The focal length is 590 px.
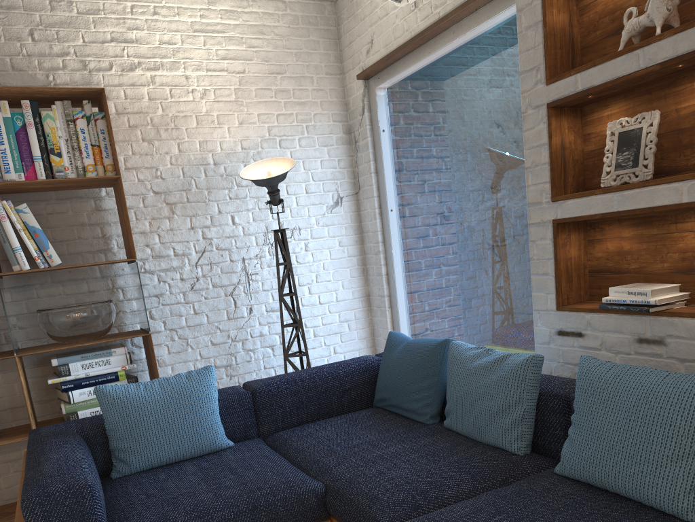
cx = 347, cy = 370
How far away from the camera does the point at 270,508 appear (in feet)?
7.11

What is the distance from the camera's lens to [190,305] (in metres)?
3.71

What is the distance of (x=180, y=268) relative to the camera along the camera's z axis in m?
3.65

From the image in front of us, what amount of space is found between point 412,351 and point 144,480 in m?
1.34

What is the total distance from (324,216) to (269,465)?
2.15m

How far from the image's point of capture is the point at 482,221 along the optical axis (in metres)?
3.17

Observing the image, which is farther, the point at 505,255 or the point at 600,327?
the point at 505,255

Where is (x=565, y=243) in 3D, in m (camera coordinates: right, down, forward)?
(0.89, -0.52, 2.42)

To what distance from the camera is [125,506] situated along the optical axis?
2.21 metres

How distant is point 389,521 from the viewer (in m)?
1.90

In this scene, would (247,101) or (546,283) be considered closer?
(546,283)

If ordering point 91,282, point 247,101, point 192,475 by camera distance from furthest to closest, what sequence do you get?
point 247,101 > point 91,282 > point 192,475

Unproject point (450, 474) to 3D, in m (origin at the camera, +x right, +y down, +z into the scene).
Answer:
(0.37, 0.37, 2.12)

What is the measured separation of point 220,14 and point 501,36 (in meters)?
1.77

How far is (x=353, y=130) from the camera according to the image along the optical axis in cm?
399

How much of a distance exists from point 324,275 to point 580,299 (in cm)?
199

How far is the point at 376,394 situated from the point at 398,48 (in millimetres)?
1939

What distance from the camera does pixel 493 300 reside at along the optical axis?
3.23m

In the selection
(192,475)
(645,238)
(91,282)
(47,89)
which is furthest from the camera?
(91,282)

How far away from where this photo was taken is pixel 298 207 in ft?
12.9

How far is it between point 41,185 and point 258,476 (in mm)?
1919

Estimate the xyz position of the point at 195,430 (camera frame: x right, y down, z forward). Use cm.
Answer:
(-68, 26, 263)

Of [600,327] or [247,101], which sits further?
[247,101]
